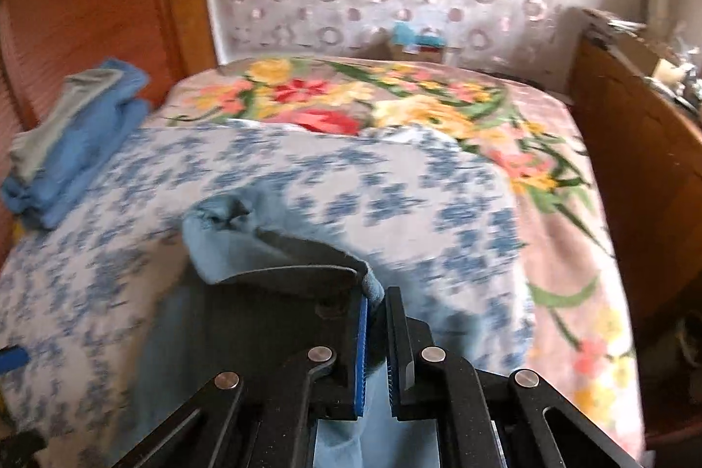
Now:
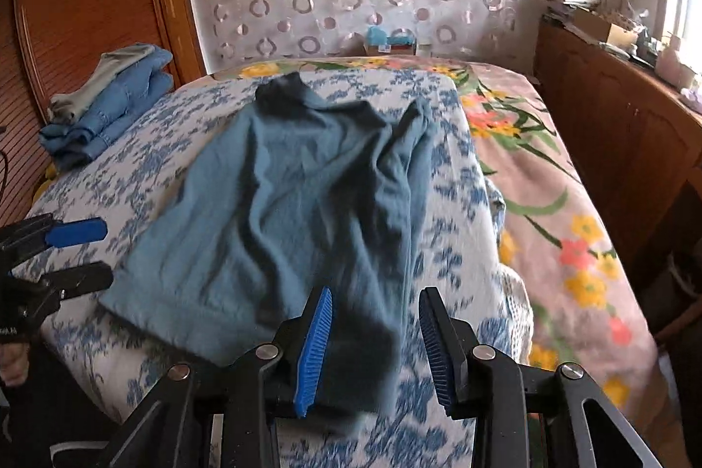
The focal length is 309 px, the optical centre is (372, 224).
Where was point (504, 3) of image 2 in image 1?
[545, 13]
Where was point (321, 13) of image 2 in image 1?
[345, 3]
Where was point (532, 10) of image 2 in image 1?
[573, 22]
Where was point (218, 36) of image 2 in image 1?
[234, 18]
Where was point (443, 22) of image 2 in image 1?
[477, 26]
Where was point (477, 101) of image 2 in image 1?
[510, 136]
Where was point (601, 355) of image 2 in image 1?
hidden
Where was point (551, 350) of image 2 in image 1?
hidden
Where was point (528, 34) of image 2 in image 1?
[564, 43]
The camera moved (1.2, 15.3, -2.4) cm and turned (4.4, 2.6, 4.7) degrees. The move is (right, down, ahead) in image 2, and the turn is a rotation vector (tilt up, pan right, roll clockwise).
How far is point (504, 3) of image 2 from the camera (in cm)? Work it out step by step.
In image 1: (545, 13)
Lens distortion: too large to triangulate
Depth: about 149.6 cm
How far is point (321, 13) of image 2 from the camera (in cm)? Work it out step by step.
In image 1: (345, 3)
Lens distortion: too large to triangulate
Depth: about 171.3 cm
